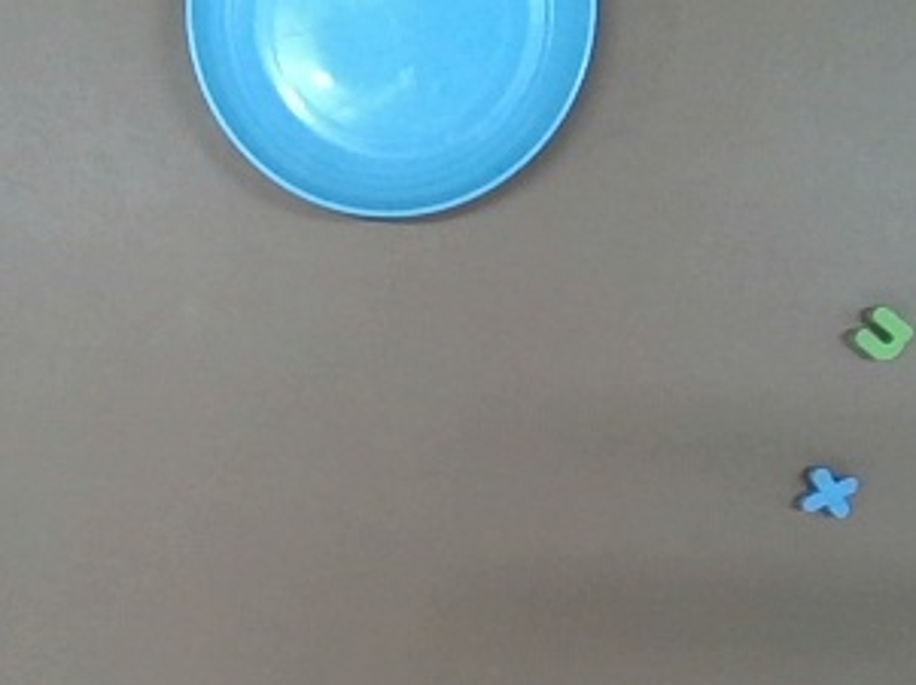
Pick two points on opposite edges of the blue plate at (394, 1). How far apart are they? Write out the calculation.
True span: about 20.1 cm
Edges: (184, 4), (597, 4)
Span in pixels = 597 - 184 = 413 px
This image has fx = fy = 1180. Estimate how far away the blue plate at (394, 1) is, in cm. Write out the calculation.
Distance = focal length * true span / span in pixels = 1180 * 20.1 / 413 = 57.4 cm
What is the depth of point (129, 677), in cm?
65.7
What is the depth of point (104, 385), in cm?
63.1
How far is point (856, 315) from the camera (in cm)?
61.2
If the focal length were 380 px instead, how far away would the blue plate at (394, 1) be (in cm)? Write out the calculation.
Distance = focal length * true span / span in pixels = 380 * 20.1 / 413 = 18.5 cm
